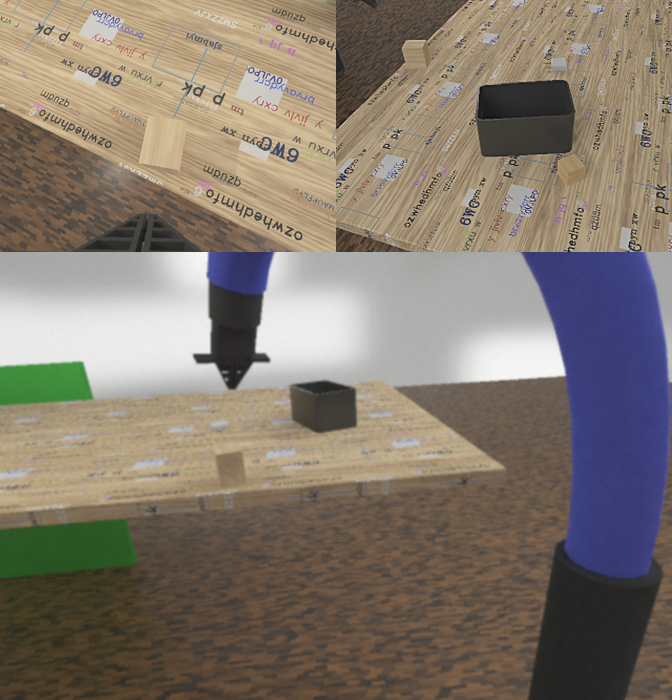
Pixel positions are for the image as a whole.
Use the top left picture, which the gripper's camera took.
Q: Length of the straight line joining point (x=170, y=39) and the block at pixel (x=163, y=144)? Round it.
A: Roughly 18 cm.
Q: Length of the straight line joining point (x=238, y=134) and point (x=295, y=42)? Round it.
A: Roughly 16 cm.
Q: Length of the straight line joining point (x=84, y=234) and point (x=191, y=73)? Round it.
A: Roughly 93 cm.
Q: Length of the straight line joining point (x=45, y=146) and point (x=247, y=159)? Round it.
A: Roughly 106 cm.
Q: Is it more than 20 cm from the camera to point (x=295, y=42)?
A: Yes.
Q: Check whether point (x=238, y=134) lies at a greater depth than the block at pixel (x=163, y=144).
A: Yes.
